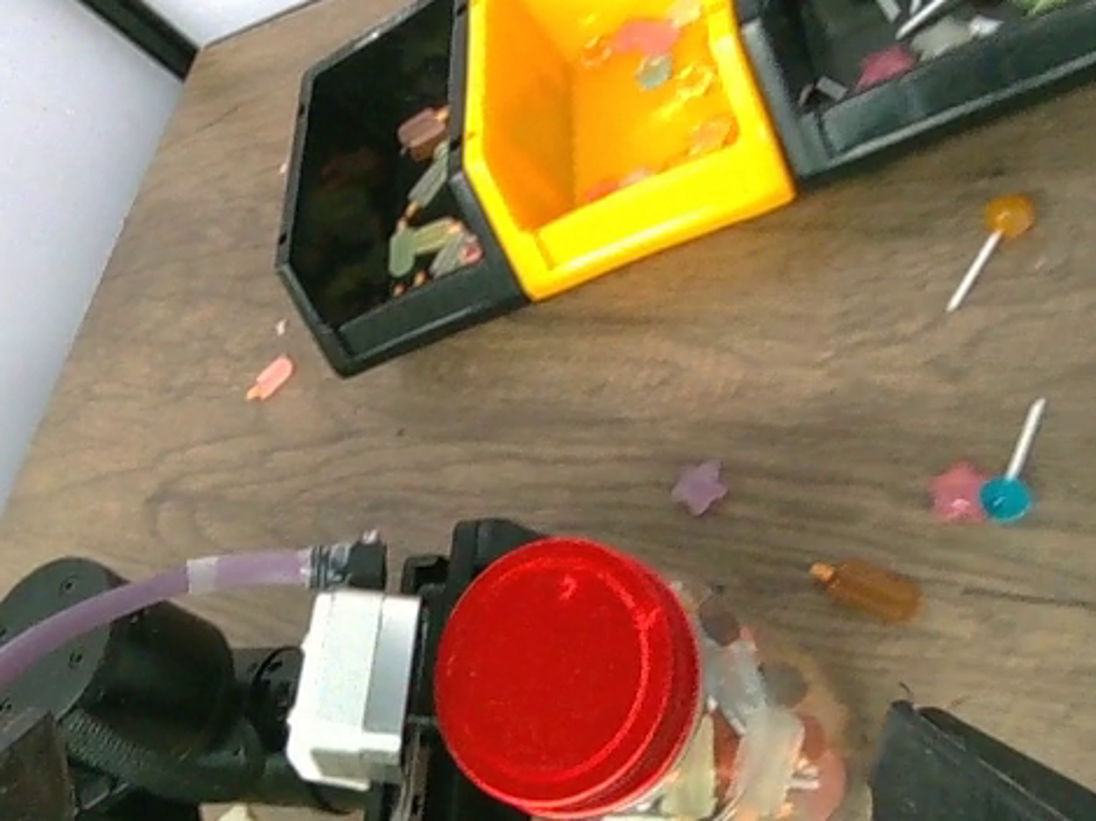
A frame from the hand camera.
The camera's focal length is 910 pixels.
Estimate depth: the red lid at (567, 656). A rough figure will do. Tell me briefly.

21 cm or so.

how wide would u say the red lid at (567, 656) is
A rough figure will do. Tell me briefly.

Just about 6 cm.

Who is nearer to the camera, the jar at (609, 703) or the purple star at (698, 490)? Answer in a sentence.

The jar is nearer.

